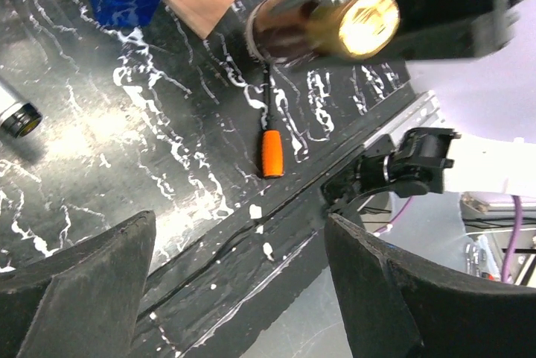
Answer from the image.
lateral correction for the orange-handled screwdriver (meters): 0.040 right
fingertip-to-blue bottle distance (meters): 0.308
the orange-handled screwdriver distance from lens (meters): 0.434
